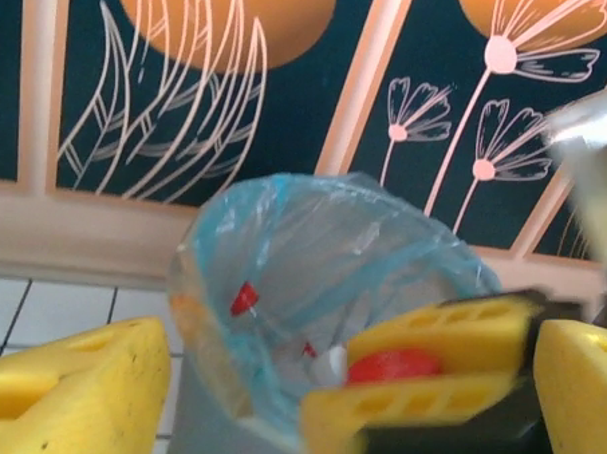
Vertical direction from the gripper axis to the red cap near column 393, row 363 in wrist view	down
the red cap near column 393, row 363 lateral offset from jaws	right 13 mm
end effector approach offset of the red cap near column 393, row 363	49 mm
